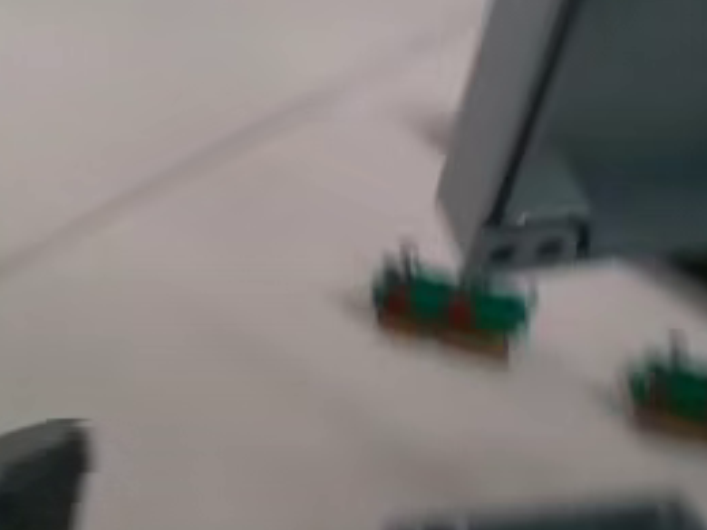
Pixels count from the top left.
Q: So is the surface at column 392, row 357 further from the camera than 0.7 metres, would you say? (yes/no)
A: no
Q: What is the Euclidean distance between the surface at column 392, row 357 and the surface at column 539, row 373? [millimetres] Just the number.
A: 45
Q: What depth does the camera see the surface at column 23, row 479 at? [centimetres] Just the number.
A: 8.1
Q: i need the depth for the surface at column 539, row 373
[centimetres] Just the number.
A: 31.9
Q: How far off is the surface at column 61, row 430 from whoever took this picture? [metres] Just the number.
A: 0.098
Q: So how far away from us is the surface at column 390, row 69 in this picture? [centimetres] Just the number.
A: 42.7
